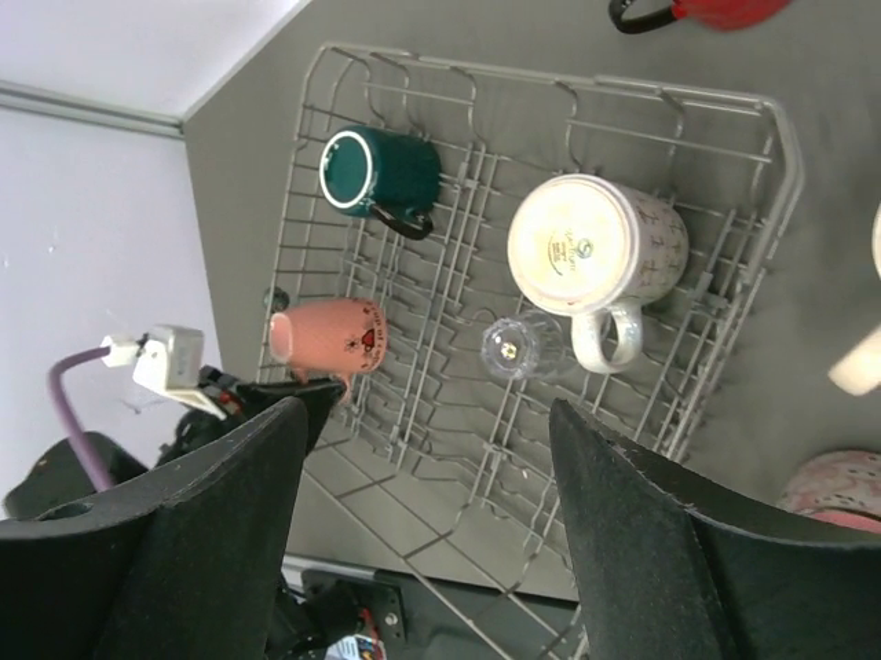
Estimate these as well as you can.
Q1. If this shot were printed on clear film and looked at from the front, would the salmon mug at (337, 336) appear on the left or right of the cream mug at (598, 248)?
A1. Left.

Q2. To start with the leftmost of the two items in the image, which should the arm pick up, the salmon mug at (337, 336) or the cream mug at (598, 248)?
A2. The salmon mug.

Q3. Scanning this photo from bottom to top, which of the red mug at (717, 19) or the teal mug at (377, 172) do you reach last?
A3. The red mug.

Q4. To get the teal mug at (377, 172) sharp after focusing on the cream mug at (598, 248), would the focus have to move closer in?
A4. No.

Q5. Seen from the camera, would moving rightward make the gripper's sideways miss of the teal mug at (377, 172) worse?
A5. Yes.

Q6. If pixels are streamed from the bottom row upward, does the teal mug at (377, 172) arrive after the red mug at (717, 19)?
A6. No.

